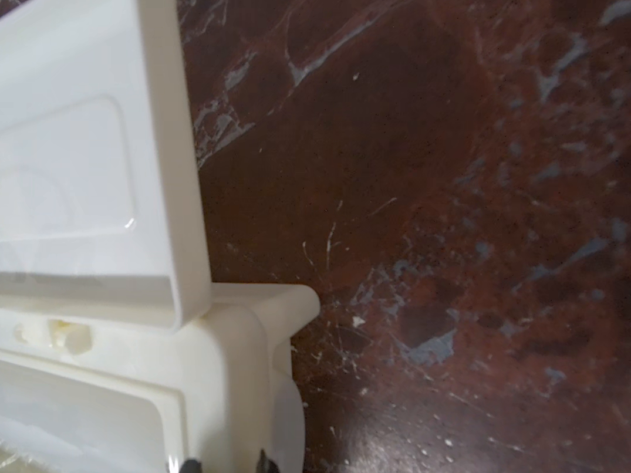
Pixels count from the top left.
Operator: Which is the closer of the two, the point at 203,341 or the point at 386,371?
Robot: point at 203,341
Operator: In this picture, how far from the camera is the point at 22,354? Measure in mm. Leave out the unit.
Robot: 107
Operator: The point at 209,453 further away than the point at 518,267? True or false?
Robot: false
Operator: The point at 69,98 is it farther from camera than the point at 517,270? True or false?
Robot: false
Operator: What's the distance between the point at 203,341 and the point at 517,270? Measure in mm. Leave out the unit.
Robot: 100
